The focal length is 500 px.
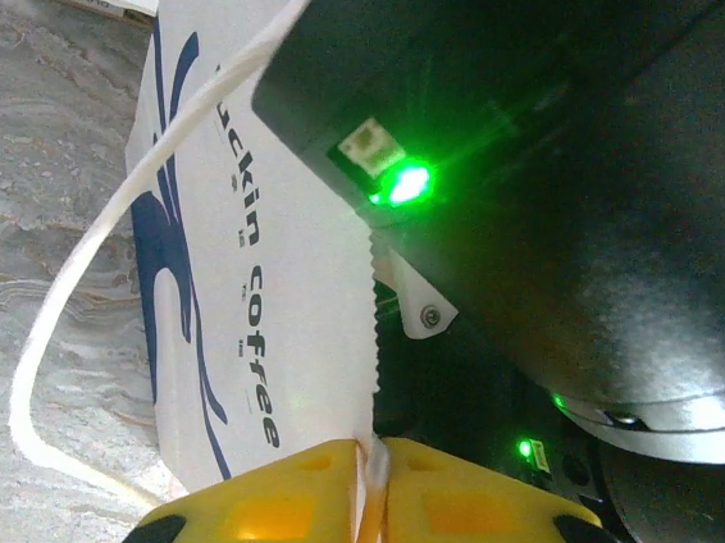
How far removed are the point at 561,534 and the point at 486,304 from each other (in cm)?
2.8

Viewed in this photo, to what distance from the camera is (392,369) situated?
0.137m

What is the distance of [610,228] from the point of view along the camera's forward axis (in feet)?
0.153

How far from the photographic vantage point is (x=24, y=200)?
0.303 meters

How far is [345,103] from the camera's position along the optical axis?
2.00 inches

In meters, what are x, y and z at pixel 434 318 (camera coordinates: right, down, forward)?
(0.020, 0.013, 0.136)

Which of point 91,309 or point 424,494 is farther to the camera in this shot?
point 91,309

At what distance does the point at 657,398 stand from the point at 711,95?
1.44 inches

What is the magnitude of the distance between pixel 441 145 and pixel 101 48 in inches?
14.44

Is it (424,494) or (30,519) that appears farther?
(30,519)

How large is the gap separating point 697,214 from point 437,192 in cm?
2.3

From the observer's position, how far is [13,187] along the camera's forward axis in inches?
11.84

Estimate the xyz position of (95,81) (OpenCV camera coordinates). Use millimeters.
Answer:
(-177, -126, 331)

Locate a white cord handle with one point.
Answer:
(60, 304)

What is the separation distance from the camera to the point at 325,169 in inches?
2.29

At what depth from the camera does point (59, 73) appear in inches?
12.60

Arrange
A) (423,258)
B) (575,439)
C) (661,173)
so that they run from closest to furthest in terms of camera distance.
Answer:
(661,173)
(423,258)
(575,439)

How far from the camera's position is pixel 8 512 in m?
0.283
